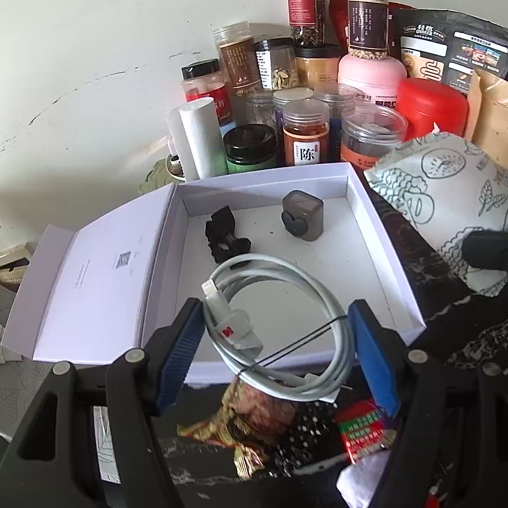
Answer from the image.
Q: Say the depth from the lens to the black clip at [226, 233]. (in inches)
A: 12.3
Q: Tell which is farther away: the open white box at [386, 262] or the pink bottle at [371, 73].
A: pink bottle
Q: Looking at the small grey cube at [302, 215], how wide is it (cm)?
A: 4.7
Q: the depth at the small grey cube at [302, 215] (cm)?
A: 28.8
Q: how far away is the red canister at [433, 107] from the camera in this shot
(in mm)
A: 264
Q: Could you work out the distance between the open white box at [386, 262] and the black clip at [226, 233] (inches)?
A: 7.1
